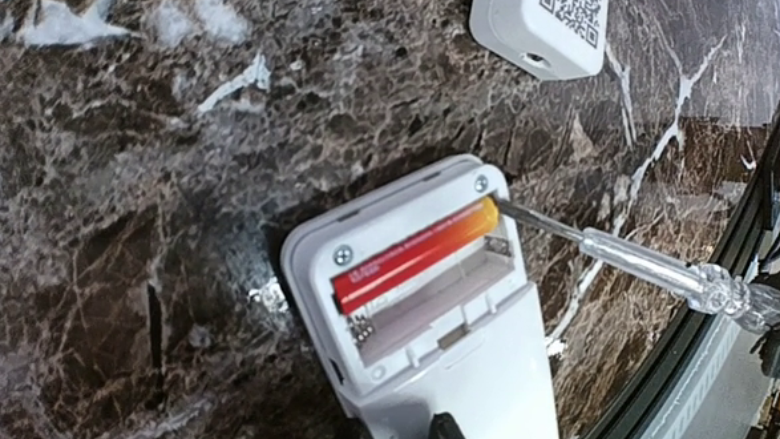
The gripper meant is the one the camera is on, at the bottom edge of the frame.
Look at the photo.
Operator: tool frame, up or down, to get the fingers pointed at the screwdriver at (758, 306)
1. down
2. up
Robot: 2
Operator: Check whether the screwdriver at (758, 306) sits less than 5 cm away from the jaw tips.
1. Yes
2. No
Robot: 2
